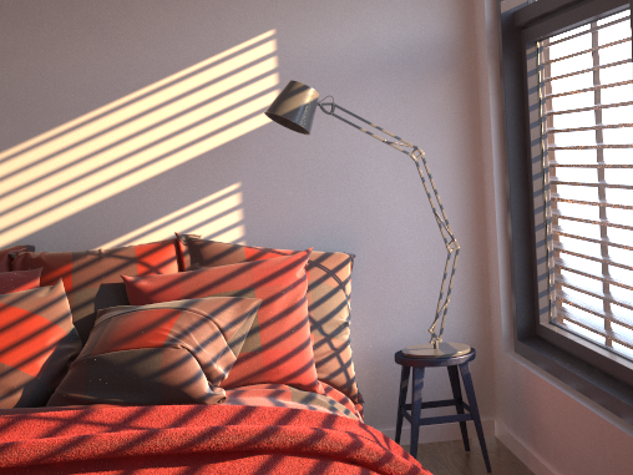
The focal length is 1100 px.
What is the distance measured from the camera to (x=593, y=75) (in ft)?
12.8

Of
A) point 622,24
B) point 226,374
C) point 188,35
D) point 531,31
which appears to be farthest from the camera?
point 188,35

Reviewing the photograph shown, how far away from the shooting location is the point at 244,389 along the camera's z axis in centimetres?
395

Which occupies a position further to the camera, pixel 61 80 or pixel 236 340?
pixel 61 80

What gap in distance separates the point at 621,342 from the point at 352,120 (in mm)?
1613

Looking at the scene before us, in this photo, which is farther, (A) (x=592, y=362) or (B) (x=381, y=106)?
(B) (x=381, y=106)

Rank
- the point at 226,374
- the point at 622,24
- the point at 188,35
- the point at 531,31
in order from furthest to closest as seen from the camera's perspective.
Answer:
the point at 188,35 → the point at 531,31 → the point at 226,374 → the point at 622,24

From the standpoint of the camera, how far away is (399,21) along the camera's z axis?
4.81m

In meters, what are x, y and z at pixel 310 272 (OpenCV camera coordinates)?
(-0.02, 0.14, 4.52)

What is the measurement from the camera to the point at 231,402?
12.2 ft

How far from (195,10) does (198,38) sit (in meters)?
0.12

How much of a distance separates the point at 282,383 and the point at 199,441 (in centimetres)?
119

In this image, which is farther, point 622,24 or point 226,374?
point 226,374

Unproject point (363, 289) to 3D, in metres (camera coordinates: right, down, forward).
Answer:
(0.21, 0.23, 4.87)

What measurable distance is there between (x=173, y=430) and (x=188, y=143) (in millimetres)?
2118

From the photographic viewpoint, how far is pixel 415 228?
488 centimetres

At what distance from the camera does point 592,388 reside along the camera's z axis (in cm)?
377

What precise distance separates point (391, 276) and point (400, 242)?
0.51 ft

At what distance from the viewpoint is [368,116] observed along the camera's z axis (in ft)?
15.8

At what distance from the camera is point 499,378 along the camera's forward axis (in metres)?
4.87

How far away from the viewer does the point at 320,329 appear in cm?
437

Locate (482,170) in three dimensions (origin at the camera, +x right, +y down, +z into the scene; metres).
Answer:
(0.74, -0.30, 4.88)

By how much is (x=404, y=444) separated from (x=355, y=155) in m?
1.31
